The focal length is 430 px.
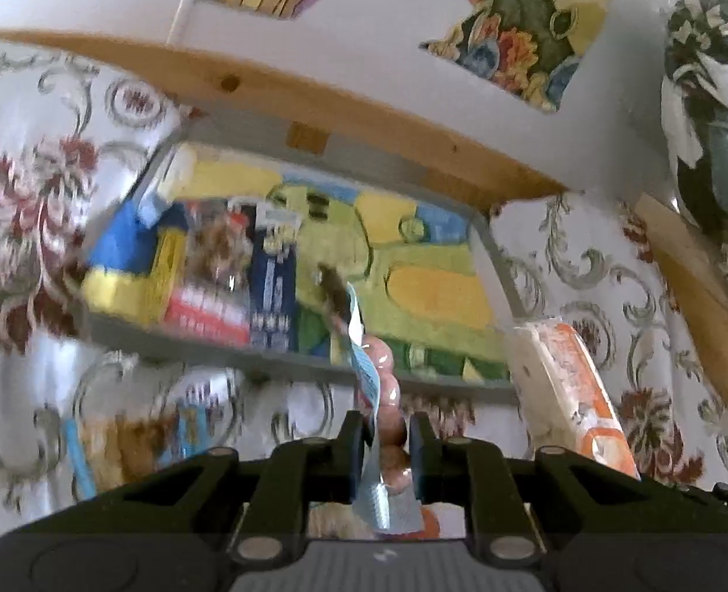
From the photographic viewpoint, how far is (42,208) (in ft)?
0.792

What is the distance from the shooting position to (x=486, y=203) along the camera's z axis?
57.1cm

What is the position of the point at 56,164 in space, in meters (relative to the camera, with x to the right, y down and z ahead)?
(-0.236, -0.104, 0.257)

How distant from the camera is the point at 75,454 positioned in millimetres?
195

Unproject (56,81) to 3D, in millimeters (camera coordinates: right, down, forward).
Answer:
(-264, -186, 263)

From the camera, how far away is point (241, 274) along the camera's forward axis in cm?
30.9

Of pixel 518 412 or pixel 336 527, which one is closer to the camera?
pixel 336 527

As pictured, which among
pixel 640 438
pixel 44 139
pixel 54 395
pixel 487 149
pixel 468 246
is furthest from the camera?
pixel 487 149

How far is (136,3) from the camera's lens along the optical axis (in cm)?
38.1

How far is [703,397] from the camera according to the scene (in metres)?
0.341

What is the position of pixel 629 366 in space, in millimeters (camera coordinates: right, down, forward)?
(256, 65, 355)

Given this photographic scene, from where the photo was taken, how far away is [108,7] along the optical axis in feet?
1.217

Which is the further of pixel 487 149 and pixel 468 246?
pixel 487 149

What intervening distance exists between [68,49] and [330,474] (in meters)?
0.516

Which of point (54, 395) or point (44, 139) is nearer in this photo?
point (54, 395)

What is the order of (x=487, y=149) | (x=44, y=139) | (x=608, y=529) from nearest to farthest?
1. (x=608, y=529)
2. (x=44, y=139)
3. (x=487, y=149)

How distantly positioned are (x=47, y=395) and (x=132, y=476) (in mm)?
81

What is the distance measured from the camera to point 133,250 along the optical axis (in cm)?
29.1

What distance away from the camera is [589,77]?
1.797ft

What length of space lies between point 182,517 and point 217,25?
540mm

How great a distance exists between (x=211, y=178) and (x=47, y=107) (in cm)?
18.5

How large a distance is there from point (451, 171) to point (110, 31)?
485mm

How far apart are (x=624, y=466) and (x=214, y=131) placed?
0.469 m
